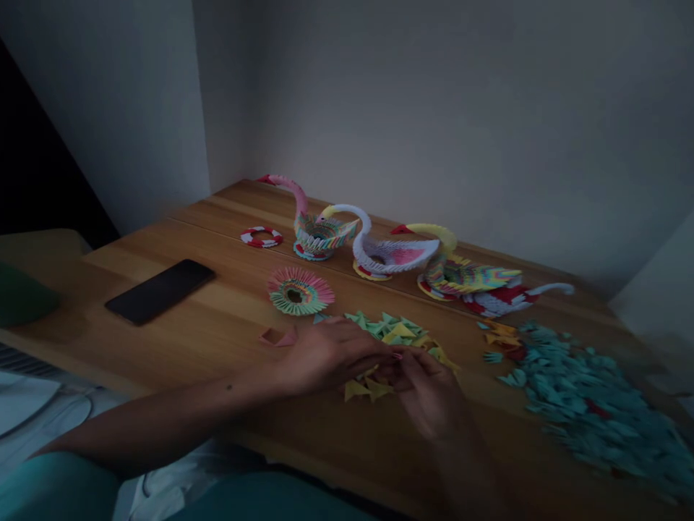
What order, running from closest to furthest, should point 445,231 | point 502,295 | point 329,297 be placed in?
point 329,297
point 445,231
point 502,295

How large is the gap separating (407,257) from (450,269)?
0.127 m

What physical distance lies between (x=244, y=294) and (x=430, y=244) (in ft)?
1.270

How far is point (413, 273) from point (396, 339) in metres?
0.266

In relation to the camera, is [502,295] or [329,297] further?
[502,295]

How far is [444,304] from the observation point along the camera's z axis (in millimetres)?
578

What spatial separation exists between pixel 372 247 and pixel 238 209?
0.428m

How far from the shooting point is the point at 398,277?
599mm

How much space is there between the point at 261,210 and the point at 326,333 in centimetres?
58.8

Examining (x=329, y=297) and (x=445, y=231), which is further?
(x=445, y=231)

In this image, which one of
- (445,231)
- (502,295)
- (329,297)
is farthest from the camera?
(502,295)

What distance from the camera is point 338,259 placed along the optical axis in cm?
56.9

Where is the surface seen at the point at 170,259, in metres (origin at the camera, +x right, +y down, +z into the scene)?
(-0.350, -0.003, 0.392)

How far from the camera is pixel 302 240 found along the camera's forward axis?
480 mm

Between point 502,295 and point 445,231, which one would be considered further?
point 502,295

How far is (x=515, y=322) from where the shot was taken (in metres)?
0.589

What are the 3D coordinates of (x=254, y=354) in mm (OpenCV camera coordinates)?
(-136, 186, 316)

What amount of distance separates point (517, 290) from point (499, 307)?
6.1 centimetres

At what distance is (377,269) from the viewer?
50.4 cm

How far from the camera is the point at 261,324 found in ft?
1.192

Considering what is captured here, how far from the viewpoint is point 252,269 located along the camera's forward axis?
1.494 ft

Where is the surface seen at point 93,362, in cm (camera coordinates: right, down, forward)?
(-33.5, 18.1, 23.9)

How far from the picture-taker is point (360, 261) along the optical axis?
1.646ft
